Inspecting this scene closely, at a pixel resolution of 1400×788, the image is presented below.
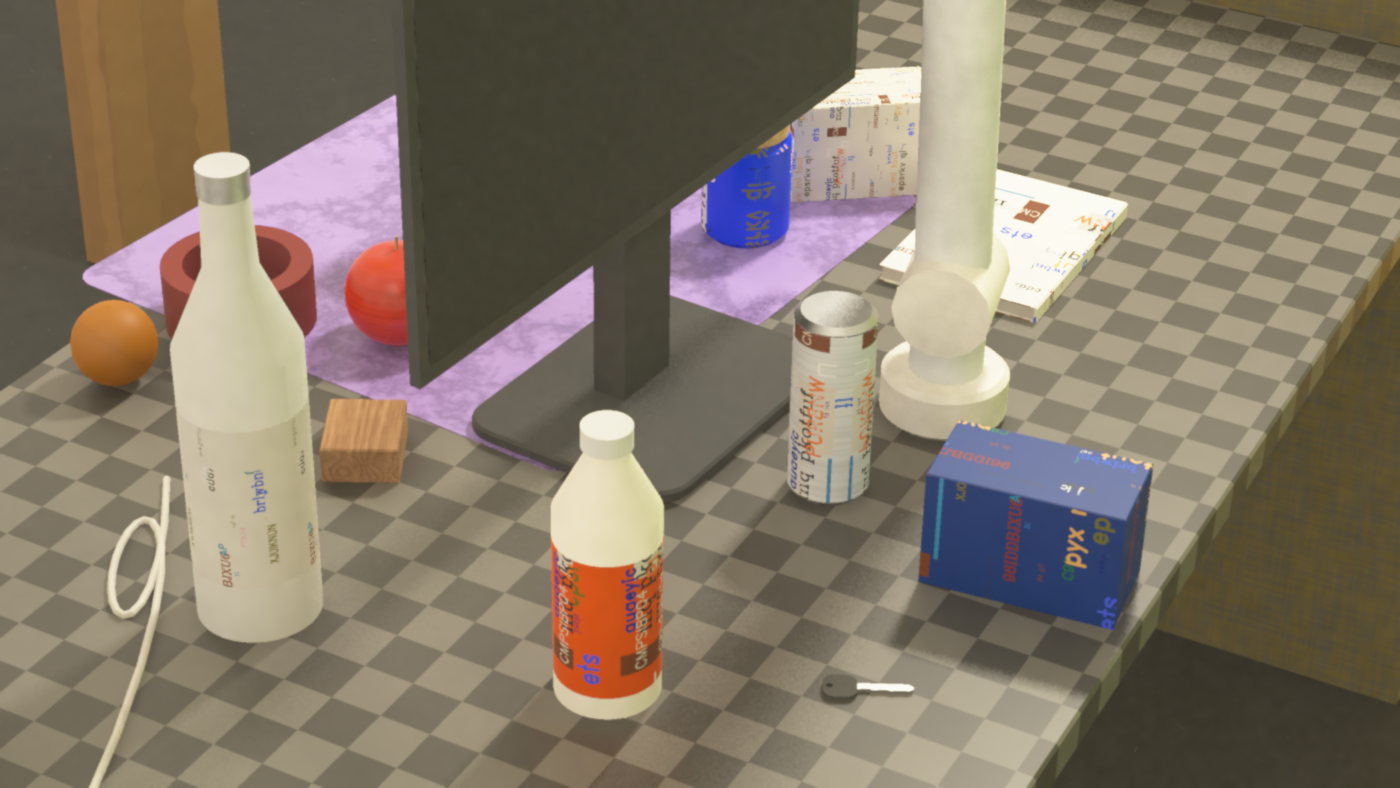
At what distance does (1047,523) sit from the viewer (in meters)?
1.620

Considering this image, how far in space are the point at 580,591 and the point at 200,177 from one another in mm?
310

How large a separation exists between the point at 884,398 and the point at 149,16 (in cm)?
167.9

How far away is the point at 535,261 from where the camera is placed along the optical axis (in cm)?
165.8

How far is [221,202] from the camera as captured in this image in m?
1.484

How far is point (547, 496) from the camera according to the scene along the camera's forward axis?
175.2 centimetres

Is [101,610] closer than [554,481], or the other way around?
[101,610]

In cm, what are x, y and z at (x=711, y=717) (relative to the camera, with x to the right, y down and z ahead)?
(0.7, 18.7, 156.6)

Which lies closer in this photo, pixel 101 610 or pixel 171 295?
pixel 101 610

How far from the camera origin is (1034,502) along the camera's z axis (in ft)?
5.303

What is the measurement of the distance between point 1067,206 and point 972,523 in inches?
19.48

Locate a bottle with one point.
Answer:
(244,428)

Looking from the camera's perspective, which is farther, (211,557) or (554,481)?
(554,481)

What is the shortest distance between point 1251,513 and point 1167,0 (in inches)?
21.17

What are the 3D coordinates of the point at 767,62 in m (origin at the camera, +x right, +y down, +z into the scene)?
(0.046, -0.224, 1.834)

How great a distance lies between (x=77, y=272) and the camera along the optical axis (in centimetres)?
335.6

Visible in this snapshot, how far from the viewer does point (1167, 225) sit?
2072mm

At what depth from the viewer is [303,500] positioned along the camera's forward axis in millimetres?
1588
